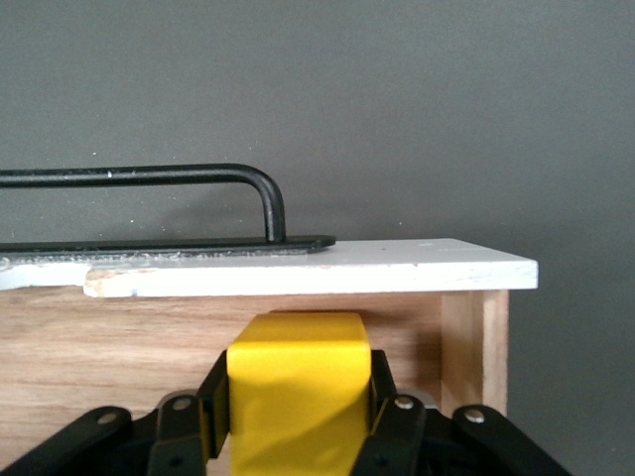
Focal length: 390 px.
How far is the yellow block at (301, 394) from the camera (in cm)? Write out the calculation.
True span ~ 4.8 cm
Edge pixels: (229, 394), (367, 394)
Span in the image = 367 - 229 = 138 px
Depth = focal length * true span / span in the image = 390 * 4.8 / 138 = 13.6 cm
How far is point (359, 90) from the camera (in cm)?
29.2
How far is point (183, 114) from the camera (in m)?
0.293
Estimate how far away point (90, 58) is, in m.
0.287
